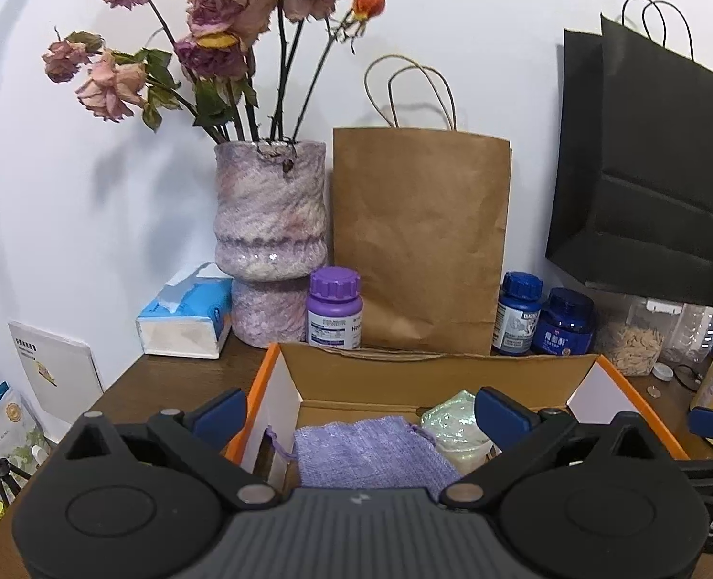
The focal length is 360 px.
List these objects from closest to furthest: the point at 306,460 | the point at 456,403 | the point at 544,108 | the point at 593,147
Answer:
the point at 306,460 < the point at 456,403 < the point at 593,147 < the point at 544,108

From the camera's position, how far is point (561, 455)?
0.253 ft

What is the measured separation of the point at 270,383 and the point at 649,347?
0.479 meters

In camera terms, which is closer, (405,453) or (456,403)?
(405,453)

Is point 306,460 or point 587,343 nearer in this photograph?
point 306,460

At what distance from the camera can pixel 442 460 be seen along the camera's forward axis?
210 mm

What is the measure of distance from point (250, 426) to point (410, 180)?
0.950 feet

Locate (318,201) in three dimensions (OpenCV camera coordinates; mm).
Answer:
(-42, -96, 380)

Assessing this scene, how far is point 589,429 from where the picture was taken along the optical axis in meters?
0.078

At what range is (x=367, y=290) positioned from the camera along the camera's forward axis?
428 millimetres

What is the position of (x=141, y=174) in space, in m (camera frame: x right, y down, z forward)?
(-0.343, -0.186, 0.473)

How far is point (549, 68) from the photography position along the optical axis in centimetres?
35.1

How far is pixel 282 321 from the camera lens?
40.7cm

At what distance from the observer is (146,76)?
0.833 ft

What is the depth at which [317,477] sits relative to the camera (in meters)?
0.194

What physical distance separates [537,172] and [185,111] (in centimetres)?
50.0

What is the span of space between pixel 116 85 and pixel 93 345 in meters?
0.618
